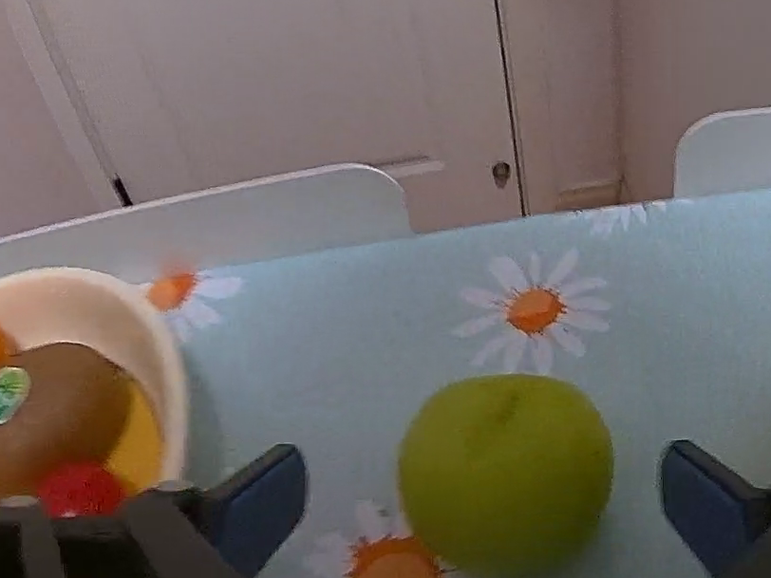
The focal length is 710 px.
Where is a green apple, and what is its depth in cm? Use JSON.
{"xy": [504, 473], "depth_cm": 14.2}
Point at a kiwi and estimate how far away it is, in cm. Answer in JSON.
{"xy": [51, 431], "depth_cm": 18.6}
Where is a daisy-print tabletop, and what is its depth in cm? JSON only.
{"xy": [730, 245], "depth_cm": 25.1}
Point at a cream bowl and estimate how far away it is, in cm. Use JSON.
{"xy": [150, 341], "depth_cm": 21.1}
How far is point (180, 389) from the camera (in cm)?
19.1
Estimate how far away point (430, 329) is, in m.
0.242
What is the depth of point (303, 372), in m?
0.237
